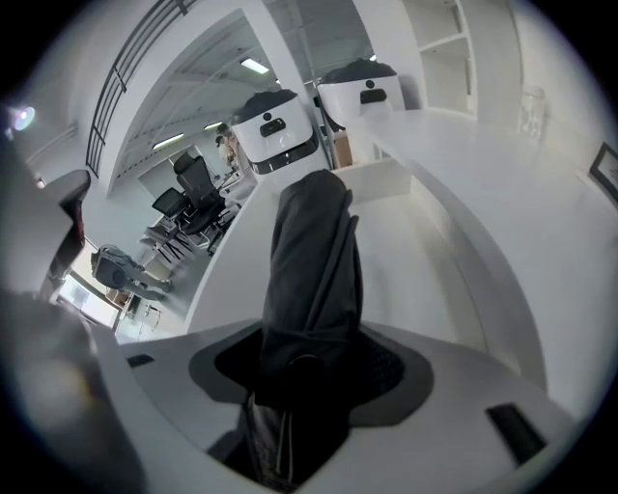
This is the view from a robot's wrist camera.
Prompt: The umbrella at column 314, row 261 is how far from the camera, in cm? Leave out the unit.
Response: 9

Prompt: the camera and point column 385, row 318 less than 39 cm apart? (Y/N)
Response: Y.

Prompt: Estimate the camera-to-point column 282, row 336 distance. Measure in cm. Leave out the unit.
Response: 8

